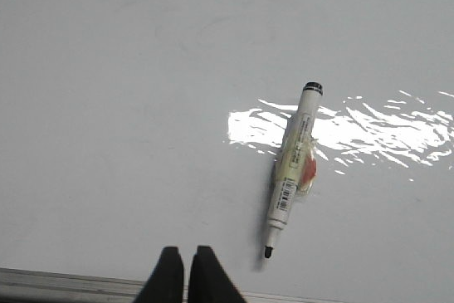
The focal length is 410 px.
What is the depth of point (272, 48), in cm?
36.4
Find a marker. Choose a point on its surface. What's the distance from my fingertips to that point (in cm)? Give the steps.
Where the fingertips would meet: at (187, 275), depth ~ 11.6 cm
Marker: at (292, 172), depth ~ 29.8 cm
Forward = object depth - fingertip depth = 29.8 - 11.6 = 18.2 cm
Right of the fingertips ~ 7.6 cm
Down from the fingertips ~ -2.4 cm
Distance = sqrt(forward**2 + right**2 + down**2) = sqrt(18.2**2 + 7.6**2 + (-2.4)**2) = 19.9 cm
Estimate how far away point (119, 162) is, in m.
0.33
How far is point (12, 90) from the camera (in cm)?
34.6
